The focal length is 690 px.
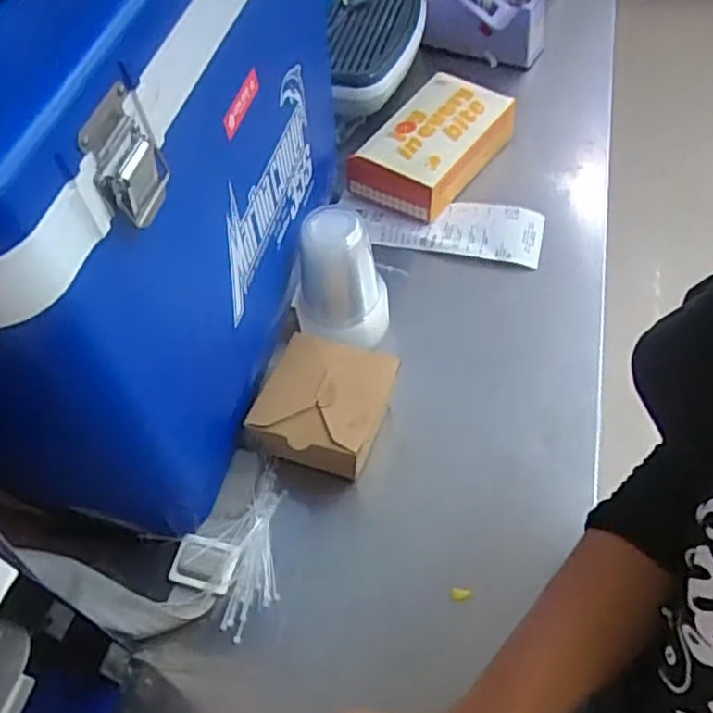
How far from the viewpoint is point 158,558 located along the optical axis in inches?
22.70

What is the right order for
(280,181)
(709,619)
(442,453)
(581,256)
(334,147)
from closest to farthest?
(709,619) → (280,181) → (442,453) → (581,256) → (334,147)

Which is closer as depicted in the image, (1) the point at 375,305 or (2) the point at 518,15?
(1) the point at 375,305

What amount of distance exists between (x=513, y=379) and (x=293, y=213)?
0.269 m

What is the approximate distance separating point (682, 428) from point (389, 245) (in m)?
0.413

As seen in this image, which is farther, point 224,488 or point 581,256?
point 581,256

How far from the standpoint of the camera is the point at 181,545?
1.893 ft

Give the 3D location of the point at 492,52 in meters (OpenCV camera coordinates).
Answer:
(0.183, -0.410, 0.935)

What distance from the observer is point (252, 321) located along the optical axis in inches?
25.18

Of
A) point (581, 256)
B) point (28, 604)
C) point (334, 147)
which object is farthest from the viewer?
point (334, 147)

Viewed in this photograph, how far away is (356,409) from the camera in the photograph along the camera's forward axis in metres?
0.571

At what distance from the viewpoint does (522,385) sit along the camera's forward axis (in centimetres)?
68.4

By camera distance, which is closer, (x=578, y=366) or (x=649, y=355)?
(x=649, y=355)

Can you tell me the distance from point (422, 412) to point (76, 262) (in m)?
0.414

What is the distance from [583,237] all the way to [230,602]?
525 millimetres

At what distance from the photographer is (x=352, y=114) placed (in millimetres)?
849

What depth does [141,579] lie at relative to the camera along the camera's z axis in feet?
1.869

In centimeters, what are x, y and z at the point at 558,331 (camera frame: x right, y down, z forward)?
(20.6, -2.6, 70.7)

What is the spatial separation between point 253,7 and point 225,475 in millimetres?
368

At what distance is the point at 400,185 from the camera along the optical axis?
0.761 metres

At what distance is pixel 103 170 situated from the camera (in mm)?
339

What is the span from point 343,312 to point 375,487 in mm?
171

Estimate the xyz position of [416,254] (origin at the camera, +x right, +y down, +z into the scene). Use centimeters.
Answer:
(6.6, -11.3, 76.7)
